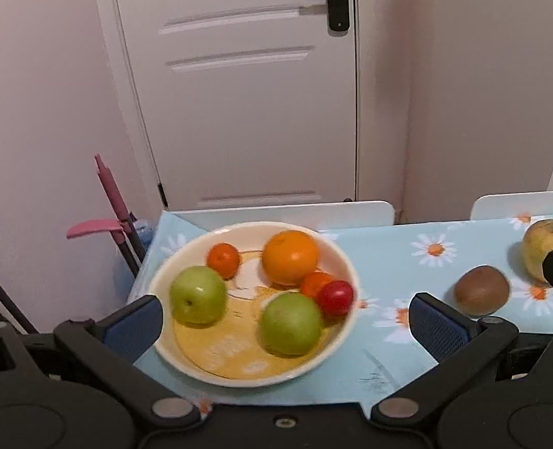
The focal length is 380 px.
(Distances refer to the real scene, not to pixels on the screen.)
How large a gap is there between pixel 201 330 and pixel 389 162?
1167 millimetres

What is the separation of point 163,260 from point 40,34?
2.564 feet

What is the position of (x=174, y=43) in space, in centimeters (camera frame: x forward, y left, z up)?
(110.1, 33.0, 57.8)

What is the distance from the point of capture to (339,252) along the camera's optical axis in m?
0.370

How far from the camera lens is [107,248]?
3.715 ft

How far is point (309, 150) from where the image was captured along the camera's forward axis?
1.331 metres

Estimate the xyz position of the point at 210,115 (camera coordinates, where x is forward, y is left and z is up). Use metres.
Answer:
(1.258, 0.228, 0.370)

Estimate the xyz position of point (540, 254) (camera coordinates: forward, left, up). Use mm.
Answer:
(320, -267, -33)

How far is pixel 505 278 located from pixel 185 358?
1.015 ft

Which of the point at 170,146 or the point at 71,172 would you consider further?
the point at 170,146

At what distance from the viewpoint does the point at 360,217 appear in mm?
434

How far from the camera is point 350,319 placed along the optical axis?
0.997 feet

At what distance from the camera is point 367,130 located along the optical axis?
1271 mm

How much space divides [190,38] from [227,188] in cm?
58.0

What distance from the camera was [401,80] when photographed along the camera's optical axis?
1.150 metres

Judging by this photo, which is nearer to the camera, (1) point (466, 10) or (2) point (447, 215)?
(1) point (466, 10)

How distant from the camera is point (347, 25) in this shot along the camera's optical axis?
1038 mm

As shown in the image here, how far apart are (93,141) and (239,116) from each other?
494 mm

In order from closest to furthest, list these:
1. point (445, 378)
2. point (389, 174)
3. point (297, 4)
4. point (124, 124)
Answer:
point (445, 378)
point (297, 4)
point (124, 124)
point (389, 174)

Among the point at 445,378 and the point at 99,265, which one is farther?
the point at 99,265

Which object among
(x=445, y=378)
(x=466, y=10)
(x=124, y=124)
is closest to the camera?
(x=445, y=378)

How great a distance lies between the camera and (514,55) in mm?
515

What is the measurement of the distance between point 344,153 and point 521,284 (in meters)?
1.039
